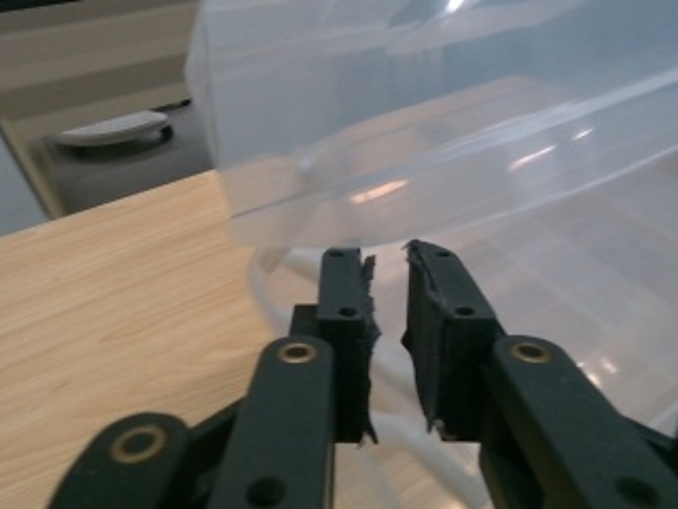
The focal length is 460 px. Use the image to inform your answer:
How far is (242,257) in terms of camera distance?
0.385 m

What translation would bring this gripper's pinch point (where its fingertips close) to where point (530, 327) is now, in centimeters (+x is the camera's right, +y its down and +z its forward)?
(12.1, 4.2, 19.8)

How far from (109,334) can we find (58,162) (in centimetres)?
176.5

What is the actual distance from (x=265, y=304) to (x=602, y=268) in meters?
0.264

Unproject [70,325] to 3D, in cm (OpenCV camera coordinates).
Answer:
(-19.7, 5.2, 33.5)

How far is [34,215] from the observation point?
1.303m

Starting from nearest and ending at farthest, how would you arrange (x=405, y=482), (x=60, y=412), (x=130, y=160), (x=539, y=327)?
(x=405, y=482)
(x=60, y=412)
(x=539, y=327)
(x=130, y=160)

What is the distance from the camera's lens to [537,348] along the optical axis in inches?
2.85

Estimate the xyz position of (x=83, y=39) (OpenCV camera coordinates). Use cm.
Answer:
(-65.3, -55.0, 116.5)

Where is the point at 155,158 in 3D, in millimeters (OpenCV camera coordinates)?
(-702, -370, 1757)

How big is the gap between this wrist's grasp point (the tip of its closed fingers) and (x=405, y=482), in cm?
17.0

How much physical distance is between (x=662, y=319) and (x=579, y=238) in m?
0.086

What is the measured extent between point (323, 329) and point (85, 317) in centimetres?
32.3

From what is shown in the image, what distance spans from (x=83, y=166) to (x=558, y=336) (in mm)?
1854

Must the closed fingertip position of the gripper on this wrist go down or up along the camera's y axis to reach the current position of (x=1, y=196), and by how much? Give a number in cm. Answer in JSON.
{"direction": "up", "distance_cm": 16.5}

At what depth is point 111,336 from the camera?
32.6 centimetres

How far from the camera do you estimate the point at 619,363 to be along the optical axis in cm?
28.8

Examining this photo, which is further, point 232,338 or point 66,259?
point 66,259

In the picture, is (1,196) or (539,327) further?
(1,196)

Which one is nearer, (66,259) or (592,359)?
(592,359)

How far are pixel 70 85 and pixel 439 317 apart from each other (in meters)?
1.414

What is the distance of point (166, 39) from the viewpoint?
1.264 metres

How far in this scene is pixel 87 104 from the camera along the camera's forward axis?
4.097ft

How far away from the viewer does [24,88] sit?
1154 mm

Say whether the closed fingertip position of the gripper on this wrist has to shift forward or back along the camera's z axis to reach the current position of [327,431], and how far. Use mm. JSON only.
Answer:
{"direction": "back", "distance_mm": 58}

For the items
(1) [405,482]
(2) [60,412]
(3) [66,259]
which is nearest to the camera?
(1) [405,482]

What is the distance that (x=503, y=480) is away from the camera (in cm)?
6.8
